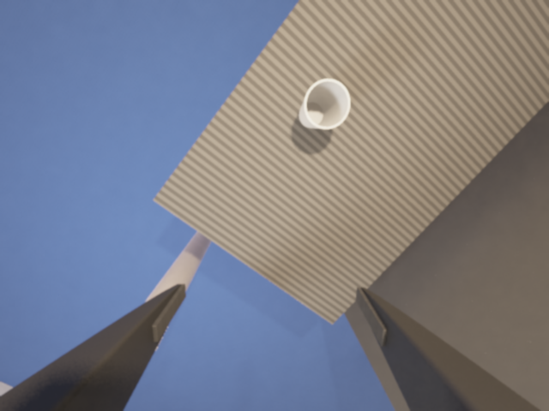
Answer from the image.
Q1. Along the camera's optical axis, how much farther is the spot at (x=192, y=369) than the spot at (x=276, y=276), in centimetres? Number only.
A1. 105.6

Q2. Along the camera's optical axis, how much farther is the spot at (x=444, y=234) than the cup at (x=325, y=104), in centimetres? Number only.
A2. 20.6

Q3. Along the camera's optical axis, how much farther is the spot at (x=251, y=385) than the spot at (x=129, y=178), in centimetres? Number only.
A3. 39.6

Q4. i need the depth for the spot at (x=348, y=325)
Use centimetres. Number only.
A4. 162.2

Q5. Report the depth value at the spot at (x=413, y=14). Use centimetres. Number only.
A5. 45.0

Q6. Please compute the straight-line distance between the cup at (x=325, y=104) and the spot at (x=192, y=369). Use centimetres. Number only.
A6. 189.6

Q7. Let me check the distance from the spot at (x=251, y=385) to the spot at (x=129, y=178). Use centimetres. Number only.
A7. 164.2

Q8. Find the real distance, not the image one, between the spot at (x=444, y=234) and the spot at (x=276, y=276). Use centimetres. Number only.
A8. 49.4

